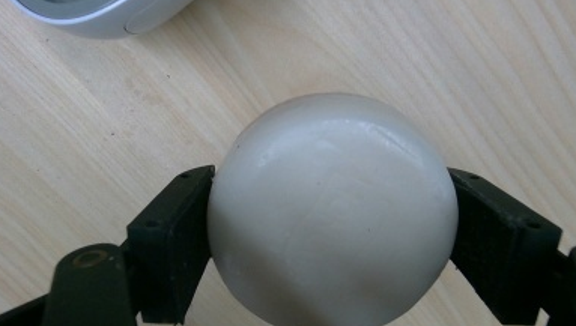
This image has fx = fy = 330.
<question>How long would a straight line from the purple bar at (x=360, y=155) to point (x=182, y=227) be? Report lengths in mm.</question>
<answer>There isn't a purple bar in this view.</answer>
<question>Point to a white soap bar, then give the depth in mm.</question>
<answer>(x=333, y=218), 76 mm</answer>
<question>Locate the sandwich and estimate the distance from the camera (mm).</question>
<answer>I can't find the sandwich in this picture.</answer>
